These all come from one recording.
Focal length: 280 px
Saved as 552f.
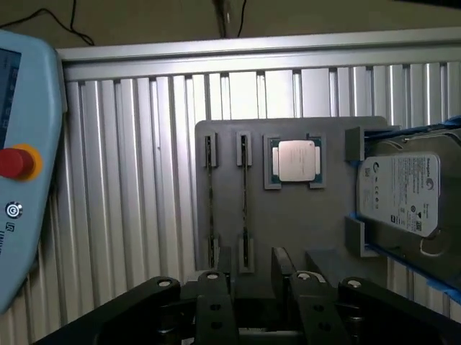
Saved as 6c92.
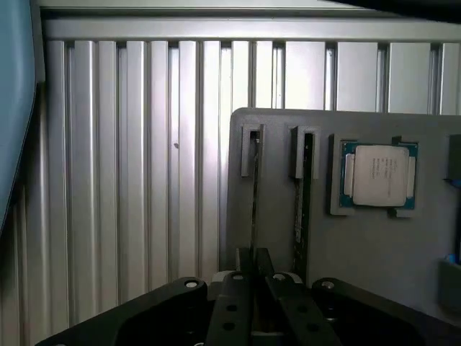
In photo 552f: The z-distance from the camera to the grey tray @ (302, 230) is 12.2 inches.
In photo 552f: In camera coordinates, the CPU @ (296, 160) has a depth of 11.5 inches.
